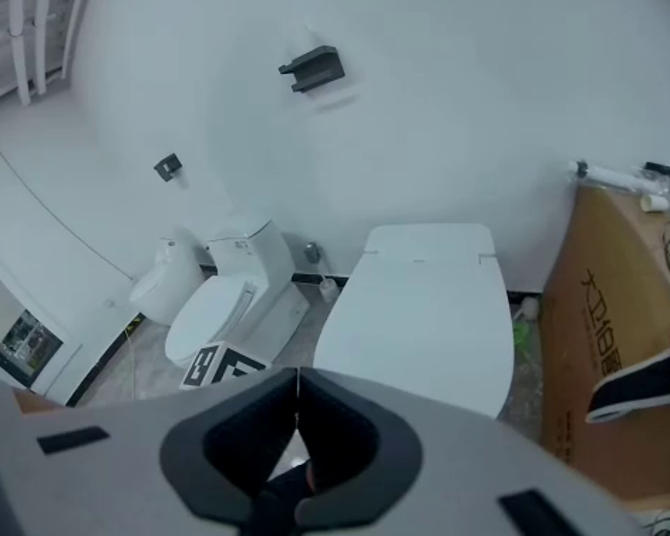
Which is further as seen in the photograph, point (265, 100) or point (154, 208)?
point (154, 208)

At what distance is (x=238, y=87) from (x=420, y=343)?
1.075 m

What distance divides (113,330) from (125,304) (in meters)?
0.314

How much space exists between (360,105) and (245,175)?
657 mm

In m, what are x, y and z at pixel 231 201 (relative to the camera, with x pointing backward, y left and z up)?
(-1.149, 0.610, 0.403)

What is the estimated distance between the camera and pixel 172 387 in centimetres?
108.3

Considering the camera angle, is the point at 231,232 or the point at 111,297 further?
the point at 111,297

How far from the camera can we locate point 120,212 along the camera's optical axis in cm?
149.6

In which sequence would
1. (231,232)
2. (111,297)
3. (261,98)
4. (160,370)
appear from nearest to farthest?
(261,98) → (231,232) → (160,370) → (111,297)

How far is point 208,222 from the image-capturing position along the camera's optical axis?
1.392m

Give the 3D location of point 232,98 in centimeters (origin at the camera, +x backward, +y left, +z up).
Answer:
(-69.3, 40.4, 71.9)

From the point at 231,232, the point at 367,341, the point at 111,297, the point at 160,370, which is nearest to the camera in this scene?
the point at 367,341

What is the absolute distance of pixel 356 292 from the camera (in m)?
0.620

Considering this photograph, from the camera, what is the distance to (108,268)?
1474 mm

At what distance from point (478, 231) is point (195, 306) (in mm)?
1162

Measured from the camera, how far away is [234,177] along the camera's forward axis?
100.6 cm

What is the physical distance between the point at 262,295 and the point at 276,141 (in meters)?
0.665

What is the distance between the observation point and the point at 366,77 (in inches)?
21.18

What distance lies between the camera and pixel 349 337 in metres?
0.524

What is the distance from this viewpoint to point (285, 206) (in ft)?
3.394

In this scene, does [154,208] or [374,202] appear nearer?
[374,202]

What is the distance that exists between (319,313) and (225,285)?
0.557 metres

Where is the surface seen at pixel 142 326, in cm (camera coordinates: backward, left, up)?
(-165.6, 195.8, -63.1)
